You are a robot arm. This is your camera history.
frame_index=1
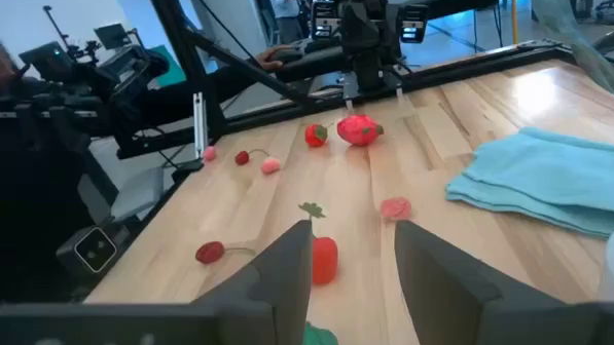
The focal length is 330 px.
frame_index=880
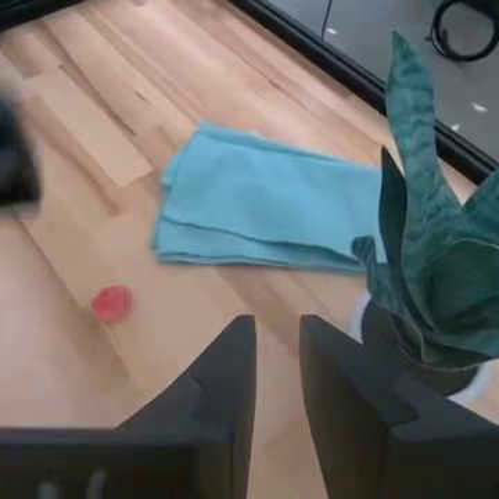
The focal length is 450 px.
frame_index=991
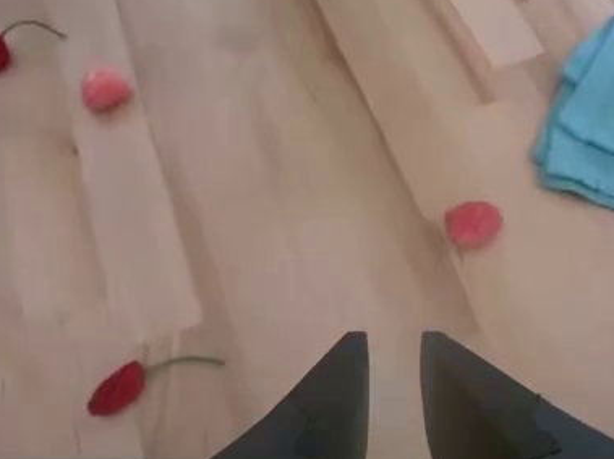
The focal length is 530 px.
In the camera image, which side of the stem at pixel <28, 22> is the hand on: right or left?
right
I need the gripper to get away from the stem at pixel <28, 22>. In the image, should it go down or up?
down
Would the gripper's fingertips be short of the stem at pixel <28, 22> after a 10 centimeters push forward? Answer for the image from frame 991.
Yes.
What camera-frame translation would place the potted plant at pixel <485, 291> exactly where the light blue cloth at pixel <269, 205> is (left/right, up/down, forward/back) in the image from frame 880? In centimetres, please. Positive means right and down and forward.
[-9.2, -6.3, +20.9]
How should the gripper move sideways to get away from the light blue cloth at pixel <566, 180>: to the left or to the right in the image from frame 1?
left
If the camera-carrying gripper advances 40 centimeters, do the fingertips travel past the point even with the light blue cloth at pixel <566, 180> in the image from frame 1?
Yes.
